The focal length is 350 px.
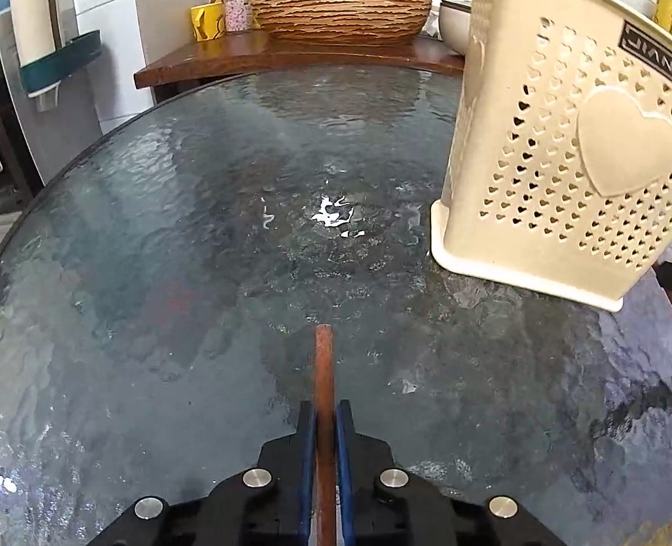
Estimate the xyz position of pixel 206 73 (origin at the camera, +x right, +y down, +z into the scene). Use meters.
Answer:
(-0.234, -0.382, 0.553)

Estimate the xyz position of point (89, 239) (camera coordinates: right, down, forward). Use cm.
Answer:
(-16.4, -2.8, 19.3)

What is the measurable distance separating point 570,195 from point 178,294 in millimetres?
191

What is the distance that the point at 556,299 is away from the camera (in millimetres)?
173

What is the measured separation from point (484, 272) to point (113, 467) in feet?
0.646

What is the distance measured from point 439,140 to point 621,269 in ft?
0.647

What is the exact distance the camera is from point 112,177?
0.246 metres

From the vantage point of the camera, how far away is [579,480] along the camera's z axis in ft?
0.343

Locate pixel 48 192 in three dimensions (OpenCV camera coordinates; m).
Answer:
(-0.263, -0.086, 0.240)

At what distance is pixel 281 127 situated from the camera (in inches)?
11.69

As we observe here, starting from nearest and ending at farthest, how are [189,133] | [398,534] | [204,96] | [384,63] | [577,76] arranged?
[398,534] → [577,76] → [189,133] → [204,96] → [384,63]

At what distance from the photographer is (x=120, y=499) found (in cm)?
9.5

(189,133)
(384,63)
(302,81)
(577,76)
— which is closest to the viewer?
(577,76)

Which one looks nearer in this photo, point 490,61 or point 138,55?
point 490,61

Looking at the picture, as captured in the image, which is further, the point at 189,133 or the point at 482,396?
the point at 189,133

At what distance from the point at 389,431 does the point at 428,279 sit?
0.272 feet

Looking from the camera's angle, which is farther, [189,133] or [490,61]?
[189,133]

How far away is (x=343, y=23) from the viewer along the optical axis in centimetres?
52.3

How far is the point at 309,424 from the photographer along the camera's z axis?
10.1 centimetres

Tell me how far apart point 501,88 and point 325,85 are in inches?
13.30

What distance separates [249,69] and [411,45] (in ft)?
1.143

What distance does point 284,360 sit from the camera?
5.60 inches

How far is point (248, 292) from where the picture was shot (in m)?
0.166
